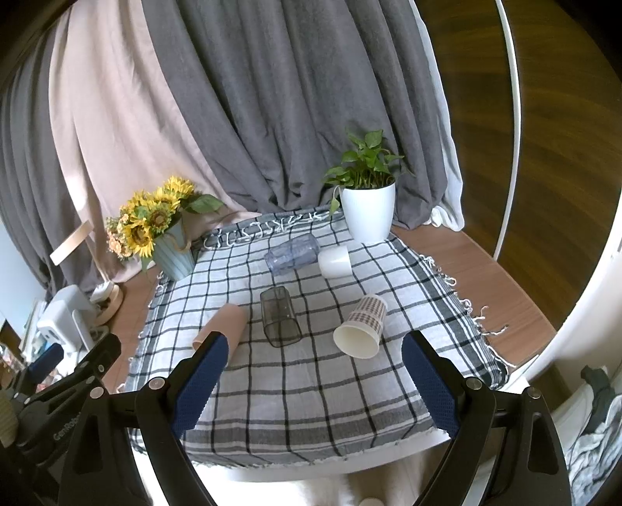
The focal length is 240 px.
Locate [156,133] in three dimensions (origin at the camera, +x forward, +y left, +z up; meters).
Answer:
(0.471, 0.434, 0.367)

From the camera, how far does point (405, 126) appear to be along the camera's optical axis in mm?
467

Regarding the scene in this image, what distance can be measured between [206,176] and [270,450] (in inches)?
27.83

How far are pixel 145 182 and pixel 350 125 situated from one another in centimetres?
61.4

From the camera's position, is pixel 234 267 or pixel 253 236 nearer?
pixel 234 267

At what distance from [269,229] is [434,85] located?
2.102 ft

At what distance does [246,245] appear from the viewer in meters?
0.703

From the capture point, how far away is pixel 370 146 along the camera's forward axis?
509 mm

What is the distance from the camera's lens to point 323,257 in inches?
19.55

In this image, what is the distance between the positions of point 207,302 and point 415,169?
603 millimetres

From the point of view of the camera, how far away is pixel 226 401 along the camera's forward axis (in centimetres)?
32.9

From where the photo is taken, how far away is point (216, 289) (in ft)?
1.847

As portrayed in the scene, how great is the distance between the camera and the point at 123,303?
0.592 meters

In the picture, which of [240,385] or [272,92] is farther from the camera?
[272,92]

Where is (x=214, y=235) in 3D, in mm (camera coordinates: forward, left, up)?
(714, 322, 103)

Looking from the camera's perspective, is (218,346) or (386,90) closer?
(218,346)

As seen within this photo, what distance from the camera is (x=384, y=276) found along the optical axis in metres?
0.501
